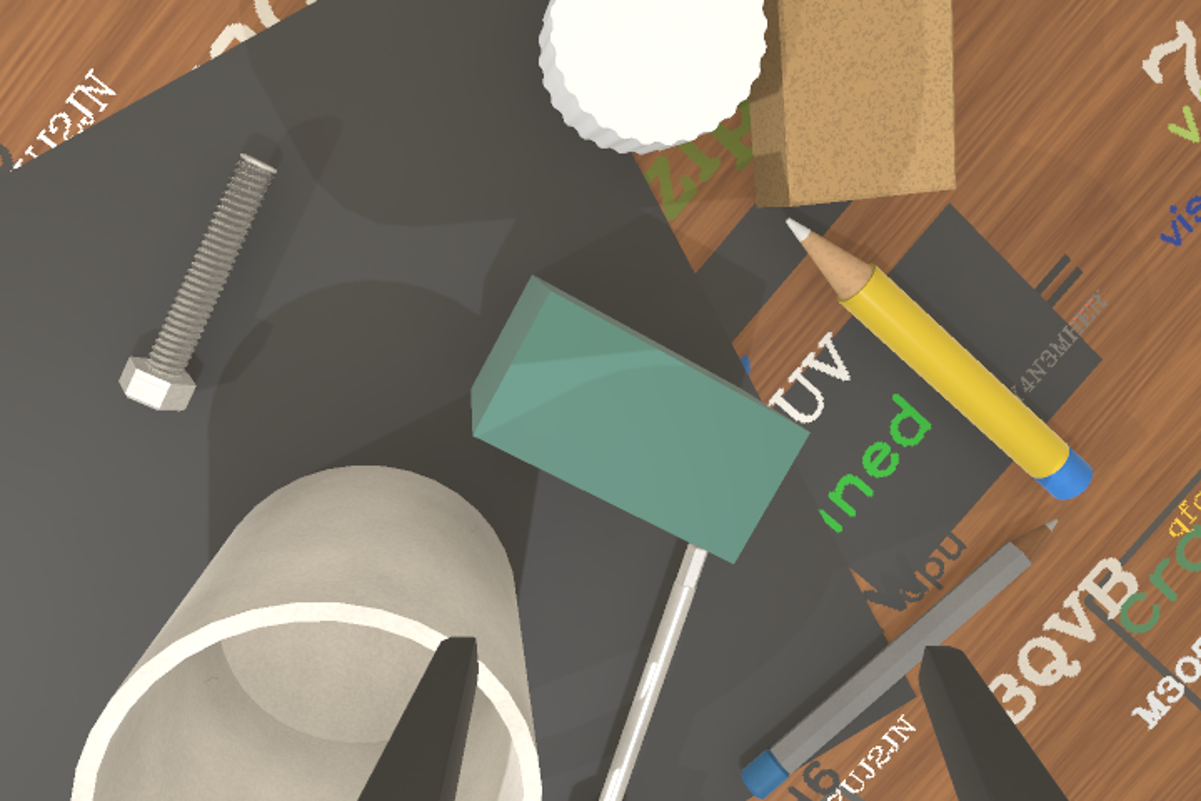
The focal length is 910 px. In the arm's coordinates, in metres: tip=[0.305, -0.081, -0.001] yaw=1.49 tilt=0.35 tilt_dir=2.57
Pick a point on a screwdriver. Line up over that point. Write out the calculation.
Screwdriver: at (654, 673)
Going straight down, the gripper lands at: (618, 506)
Offset right in the picture ≈ 0.016 m
Offset up in the picture ≈ -0.054 m
Picture right, in the arm's axes = (cos(yaw), sin(yaw)) = (cos(1.49), sin(1.49)) = (0.081, 0.997)
Picture up, in the arm's axes = (-sin(yaw), cos(yaw)) = (-0.997, 0.081)
Move = offset right * picture right + offset up * picture up = 0.016 * (0.081, 0.997) + (-0.054) * (-0.997, 0.081) = (0.055, 0.012) m
New position = tip + move = (0.305, -0.081) + (0.055, 0.012) = (0.360, -0.069) m
Distance to move = sqrt(0.055^2 + 0.012^2) = 0.056 m
Lined up to begin with (within 0.02 m)? 0.056 >= 0.02, so no
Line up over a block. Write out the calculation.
Block: at (631, 421)
Going straight down, the gripper lands at: (618, 506)
Offset right in the picture ≈ 0.003 m
Offset up in the picture ≈ 0.017 m
Picture right, in the arm's axes = (cos(yaw), sin(yaw)) = (cos(1.49), sin(1.49)) = (0.081, 0.997)
Picture up, in the arm's axes = (-sin(yaw), cos(yaw)) = (-0.997, 0.081)
Move = offset right * picture right + offset up * picture up = 0.003 * (0.081, 0.997) + 0.017 * (-0.997, 0.081) = (-0.017, 0.004) m
New position = tip + move = (0.305, -0.081) + (-0.017, 0.004) = (0.288, -0.077) m
Distance to move = sqrt((-0.017)^2 + 0.004^2) = 0.017 m
Lined up to begin with (within 0.02 m)? 0.017 < 0.02, so yes
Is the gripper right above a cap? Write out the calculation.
Cap: at (649, 67)
Going straight down, the gripper lands at: (618, 506)
Offset right in the picture ≈ 0.007 m
Offset up in the picture ≈ 0.083 m
Picture right, in the arm's axes = (cos(yaw), sin(yaw)) = (cos(1.49), sin(1.49)) = (0.081, 0.997)
Picture up, in the arm's axes = (-sin(yaw), cos(yaw)) = (-0.997, 0.081)
Move = offset right * picture right + offset up * picture up = 0.007 * (0.081, 0.997) + 0.083 * (-0.997, 0.081) = (-0.082, 0.014) m
New position = tip + move = (0.305, -0.081) + (-0.082, 0.014) = (0.223, -0.067) m
Distance to move = sqrt((-0.082)^2 + 0.014^2) = 0.083 m
Lined up (within 0.02 m)? 0.083 >= 0.02, so no
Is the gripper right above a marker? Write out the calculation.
Marker: at (948, 367)
Going straight down, the gripper lands at: (618, 506)
Offset right in the picture ≈ 0.086 m
Offset up in the picture ≈ 0.021 m
Picture right, in the arm's axes = (cos(yaw), sin(yaw)) = (cos(1.49), sin(1.49)) = (0.081, 0.997)
Picture up, in the arm's axes = (-sin(yaw), cos(yaw)) = (-0.997, 0.081)
Move = offset right * picture right + offset up * picture up = 0.086 * (0.081, 0.997) + 0.021 * (-0.997, 0.081) = (-0.014, 0.087) m
New position = tip + move = (0.305, -0.081) + (-0.014, 0.087) = (0.291, 0.006) m
Distance to move = sqrt((-0.014)^2 + 0.087^2) = 0.088 m
Lined up (within 0.02 m)? 0.088 >= 0.02, so no
